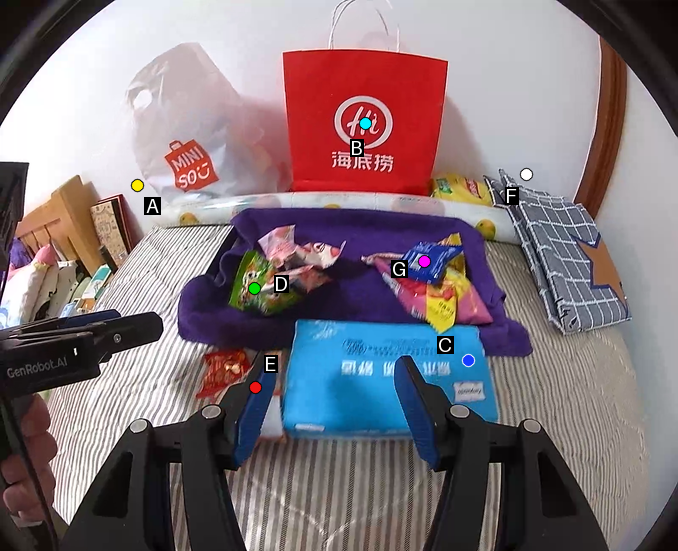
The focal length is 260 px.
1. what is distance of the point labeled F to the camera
42.4 centimetres
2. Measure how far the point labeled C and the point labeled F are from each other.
52.4 centimetres
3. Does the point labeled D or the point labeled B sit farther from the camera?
The point labeled B
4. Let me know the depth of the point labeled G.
23.9 centimetres
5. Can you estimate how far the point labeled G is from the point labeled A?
75.1 centimetres
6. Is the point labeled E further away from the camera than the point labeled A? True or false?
False
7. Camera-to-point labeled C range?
17.5 centimetres
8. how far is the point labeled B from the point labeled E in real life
37.0 centimetres
